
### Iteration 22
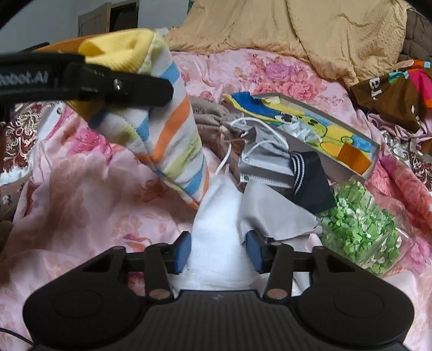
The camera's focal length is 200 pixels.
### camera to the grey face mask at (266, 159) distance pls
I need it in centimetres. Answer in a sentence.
Measured from the camera, the grey face mask at (266, 159) is 22.4 cm away.

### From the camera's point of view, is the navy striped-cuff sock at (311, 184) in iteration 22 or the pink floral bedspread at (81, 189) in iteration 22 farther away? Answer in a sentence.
Checking the pink floral bedspread at (81, 189) in iteration 22 against the navy striped-cuff sock at (311, 184) in iteration 22, the farther from the camera turns out to be the navy striped-cuff sock.

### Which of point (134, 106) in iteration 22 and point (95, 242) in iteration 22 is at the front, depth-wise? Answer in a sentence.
Between point (134, 106) in iteration 22 and point (95, 242) in iteration 22, the one more in the foreground is point (134, 106) in iteration 22.


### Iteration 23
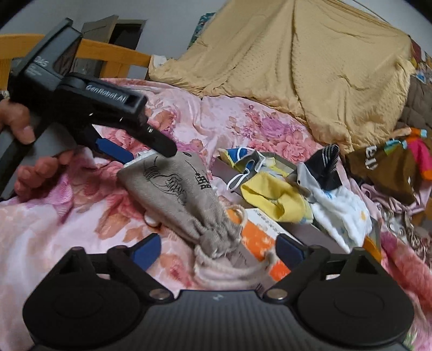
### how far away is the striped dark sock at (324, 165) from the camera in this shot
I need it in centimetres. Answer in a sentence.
The distance between the lens and the striped dark sock at (324, 165) is 30.7 cm.

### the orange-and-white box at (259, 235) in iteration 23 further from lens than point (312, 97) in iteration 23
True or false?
false

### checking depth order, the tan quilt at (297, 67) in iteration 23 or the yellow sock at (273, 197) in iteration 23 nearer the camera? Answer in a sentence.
Between the yellow sock at (273, 197) in iteration 23 and the tan quilt at (297, 67) in iteration 23, the nearer to the camera turns out to be the yellow sock.

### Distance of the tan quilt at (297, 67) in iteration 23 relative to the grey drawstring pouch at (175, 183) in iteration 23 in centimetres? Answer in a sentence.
The tan quilt at (297, 67) in iteration 23 lies at a distance from the grey drawstring pouch at (175, 183) in iteration 23 of about 98.4 cm.

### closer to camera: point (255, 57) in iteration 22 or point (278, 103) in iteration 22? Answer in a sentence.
Comparing how far point (255, 57) in iteration 22 and point (278, 103) in iteration 22 are from the camera, the nearer is point (278, 103) in iteration 22.

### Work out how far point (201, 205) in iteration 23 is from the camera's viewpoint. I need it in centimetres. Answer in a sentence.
The camera sees point (201, 205) in iteration 23 at a depth of 18.3 cm.

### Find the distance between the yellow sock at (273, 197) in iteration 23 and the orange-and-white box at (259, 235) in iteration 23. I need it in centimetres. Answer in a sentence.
In the real scene, the yellow sock at (273, 197) in iteration 23 and the orange-and-white box at (259, 235) in iteration 23 are separated by 10.0 cm, point to point.

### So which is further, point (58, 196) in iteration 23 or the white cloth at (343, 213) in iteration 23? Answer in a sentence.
Checking point (58, 196) in iteration 23 against the white cloth at (343, 213) in iteration 23, the farther from the camera turns out to be the white cloth at (343, 213) in iteration 23.

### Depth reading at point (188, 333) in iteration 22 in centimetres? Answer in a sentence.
Looking through the camera, point (188, 333) in iteration 22 is about 4.0 cm away.

